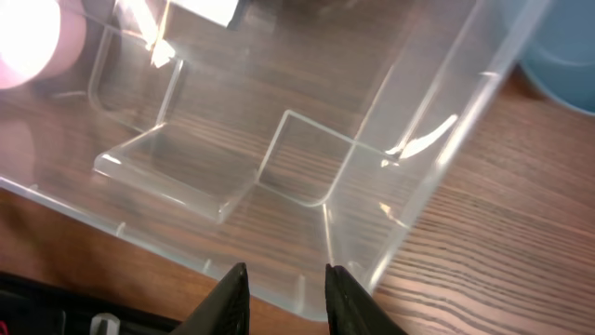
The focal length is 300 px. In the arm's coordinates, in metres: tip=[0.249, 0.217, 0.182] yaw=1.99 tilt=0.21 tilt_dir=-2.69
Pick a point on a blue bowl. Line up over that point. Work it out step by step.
Blue bowl: pixel (559, 59)
Going straight down, the gripper lands at: (297, 158)
Offset right in the picture ≈ 0.225 m
Offset up in the picture ≈ 0.089 m
Picture right, in the arm's axes = (cos(yaw), sin(yaw)) = (cos(1.99), sin(1.99)) = (-0.407, 0.913)
Picture up, in the arm's axes = (-sin(yaw), cos(yaw)) = (-0.913, -0.407)
Move = offset right × picture right + offset up × picture up = 0.225 × (-0.407, 0.913) + 0.089 × (-0.913, -0.407) = (-0.173, 0.169) m
Goal = tip + move = (0.249, 0.217) + (-0.173, 0.169) = (0.076, 0.386) m
Length of the move = √((-0.173)² + 0.169²) = 0.242 m
Lined up to begin with (within 0.02 m)? 0.242 ≥ 0.02, so no
